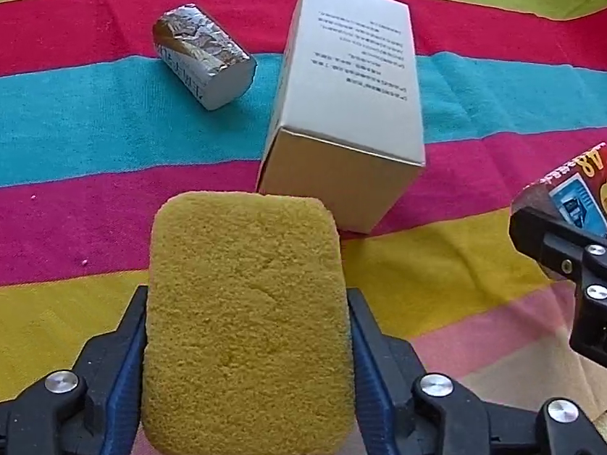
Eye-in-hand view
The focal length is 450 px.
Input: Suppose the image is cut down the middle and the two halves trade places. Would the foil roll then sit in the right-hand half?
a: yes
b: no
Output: a
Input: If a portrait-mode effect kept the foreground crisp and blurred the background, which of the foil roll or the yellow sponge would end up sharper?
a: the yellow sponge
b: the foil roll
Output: a
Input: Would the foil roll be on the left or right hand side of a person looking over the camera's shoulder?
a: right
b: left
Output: b
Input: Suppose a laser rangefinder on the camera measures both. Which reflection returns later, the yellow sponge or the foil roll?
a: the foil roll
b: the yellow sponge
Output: a
